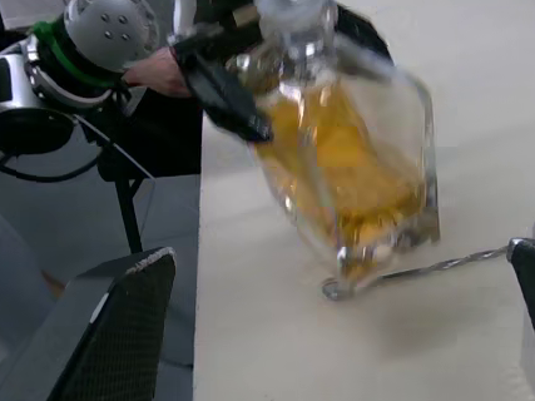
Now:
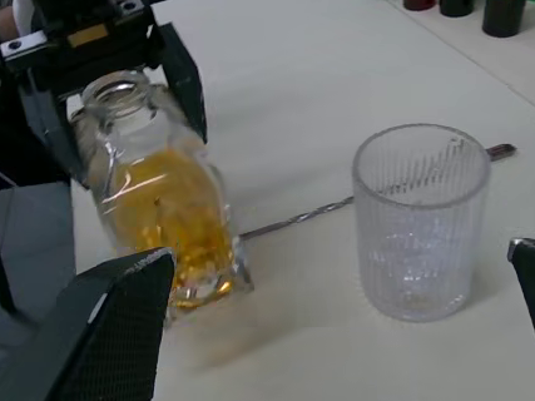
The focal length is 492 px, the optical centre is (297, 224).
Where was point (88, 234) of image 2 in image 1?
[212, 258]
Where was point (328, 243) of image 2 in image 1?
[481, 300]
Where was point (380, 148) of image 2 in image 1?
out of view
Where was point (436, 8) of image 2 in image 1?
out of view
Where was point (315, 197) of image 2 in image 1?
[466, 238]
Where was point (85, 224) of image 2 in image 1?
[211, 246]
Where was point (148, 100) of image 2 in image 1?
moved
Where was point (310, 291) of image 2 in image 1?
[455, 360]
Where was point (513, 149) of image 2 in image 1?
out of view
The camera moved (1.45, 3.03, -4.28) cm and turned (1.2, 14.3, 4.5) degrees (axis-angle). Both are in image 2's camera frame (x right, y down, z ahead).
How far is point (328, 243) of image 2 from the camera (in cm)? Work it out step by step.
Same point in image 1: (481, 300)
Lens distortion: small
Without the rotation = (481, 300) rotated by (-1.2, -14.3, -4.5) degrees = (356, 297)
Disparity in y = 297 - 243 = 54 px
Pixels from centre = 297 - 224 = 73 px
Depth = (focal length · move down - pixels from centre · move ahead) / disparity = (492 · 3.03 - 73 · (-4.28)) / 54 = (1490.76 - (-312.44)) / 54 = 1803.2 / 54 = 33.4 cm
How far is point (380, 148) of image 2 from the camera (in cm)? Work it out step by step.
Same point in image 1: out of view, so can't triangulate
Estimated depth ≈ 26.8 cm
